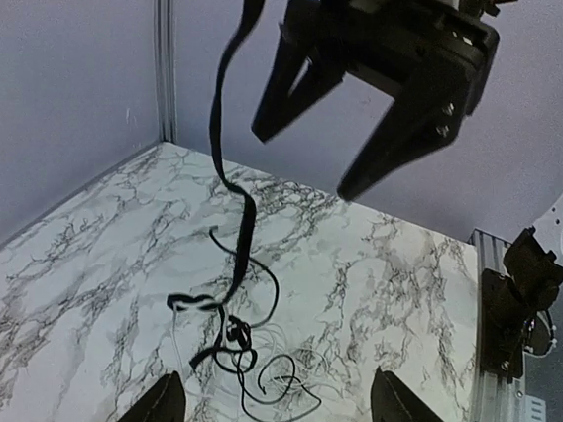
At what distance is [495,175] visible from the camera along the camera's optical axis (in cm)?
52.0

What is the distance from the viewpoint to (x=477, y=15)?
14.4cm

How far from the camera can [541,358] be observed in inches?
13.90

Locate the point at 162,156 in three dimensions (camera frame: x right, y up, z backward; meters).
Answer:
(-0.256, 0.119, -0.682)

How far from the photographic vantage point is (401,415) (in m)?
0.07

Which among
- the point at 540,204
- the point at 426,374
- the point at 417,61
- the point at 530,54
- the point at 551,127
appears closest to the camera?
the point at 417,61

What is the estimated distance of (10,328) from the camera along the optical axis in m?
0.32

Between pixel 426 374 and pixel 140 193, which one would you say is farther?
pixel 140 193

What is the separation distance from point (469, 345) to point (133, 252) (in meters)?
0.49

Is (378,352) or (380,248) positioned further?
(380,248)

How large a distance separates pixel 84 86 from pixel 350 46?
550 mm

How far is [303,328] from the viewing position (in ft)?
1.26

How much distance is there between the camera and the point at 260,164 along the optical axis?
2.374 ft

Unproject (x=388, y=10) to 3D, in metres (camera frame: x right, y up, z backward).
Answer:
(0.048, 0.090, -0.127)

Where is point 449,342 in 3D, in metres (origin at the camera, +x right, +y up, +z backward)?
(0.220, -0.170, -0.377)

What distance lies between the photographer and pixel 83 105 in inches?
20.76

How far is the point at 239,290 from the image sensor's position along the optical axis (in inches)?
16.61

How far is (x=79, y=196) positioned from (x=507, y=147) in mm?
776

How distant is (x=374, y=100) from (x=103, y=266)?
51.3cm

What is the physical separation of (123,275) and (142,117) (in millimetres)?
414

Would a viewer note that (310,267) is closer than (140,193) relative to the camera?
Yes

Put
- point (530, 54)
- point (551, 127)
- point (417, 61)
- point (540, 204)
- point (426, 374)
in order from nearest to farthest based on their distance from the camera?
1. point (417, 61)
2. point (426, 374)
3. point (530, 54)
4. point (551, 127)
5. point (540, 204)

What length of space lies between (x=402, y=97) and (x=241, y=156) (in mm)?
627
